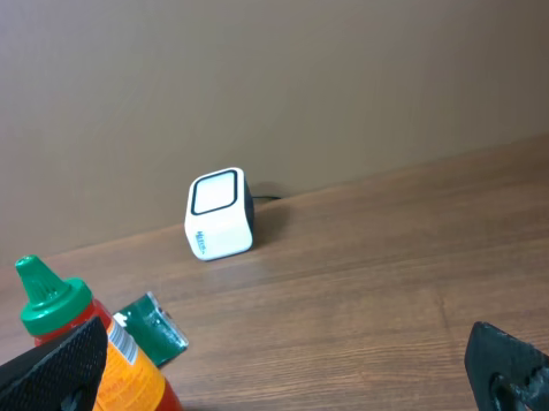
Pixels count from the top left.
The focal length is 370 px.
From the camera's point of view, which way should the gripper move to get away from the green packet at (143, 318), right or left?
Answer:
right
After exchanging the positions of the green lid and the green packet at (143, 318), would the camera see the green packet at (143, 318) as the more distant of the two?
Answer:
no
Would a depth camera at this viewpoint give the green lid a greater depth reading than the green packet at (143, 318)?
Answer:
no
